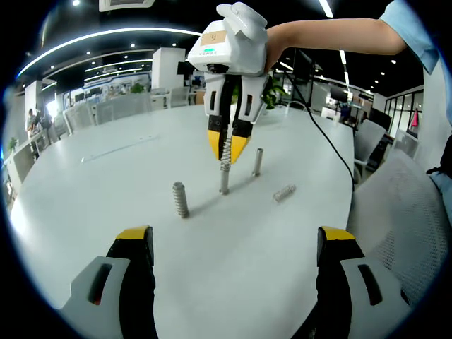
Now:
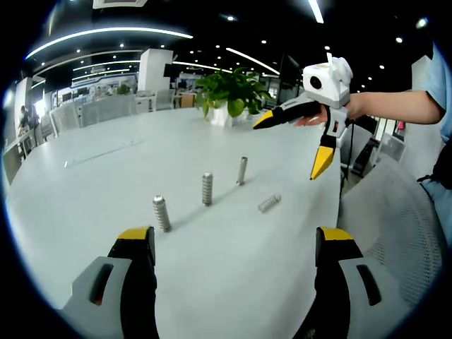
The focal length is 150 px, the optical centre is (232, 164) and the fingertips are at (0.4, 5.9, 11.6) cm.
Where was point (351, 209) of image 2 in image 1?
[363, 203]
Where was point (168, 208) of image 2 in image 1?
[186, 195]
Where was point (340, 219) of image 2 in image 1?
[352, 212]
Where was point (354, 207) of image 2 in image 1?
[366, 201]
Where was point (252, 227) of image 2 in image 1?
[266, 215]
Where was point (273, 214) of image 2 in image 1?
[287, 205]
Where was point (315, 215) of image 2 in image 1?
[328, 205]
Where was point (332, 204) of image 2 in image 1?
[345, 197]
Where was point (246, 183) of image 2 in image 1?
[262, 174]
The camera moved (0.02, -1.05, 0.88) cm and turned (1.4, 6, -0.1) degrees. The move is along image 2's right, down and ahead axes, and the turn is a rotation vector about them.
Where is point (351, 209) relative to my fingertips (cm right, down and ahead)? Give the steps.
Match in image 1: (363, 203)
Lens distortion: too large to triangulate
Depth ~ 22.3 cm
Right of the camera ~ 24.3 cm
Down from the camera ~ 9.1 cm
Offset = (right, down, depth) - fingertips = (24.3, 9.1, 22.3) - (0.4, 5.9, 11.6) = (23.9, 3.2, 10.7) cm
Would the fingertips close on that exact spot? no
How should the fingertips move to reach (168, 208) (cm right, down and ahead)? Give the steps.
Match in image 1: (186, 195)
Lens distortion: small
With the camera's turn undone = (186, 195) rotated by (-1.4, -6, 0.1) degrees = (168, 200)
Shift in y = 200 - 208 = -8 px, too small to triangulate
Depth ~ 21.5 cm
Right of the camera ~ -10.1 cm
Down from the camera ~ 7.0 cm
Offset = (right, down, depth) - fingertips = (-10.1, 7.0, 21.5) - (0.4, 5.9, 11.6) = (-10.5, 1.1, 9.9) cm
Would the fingertips close on that exact spot? no
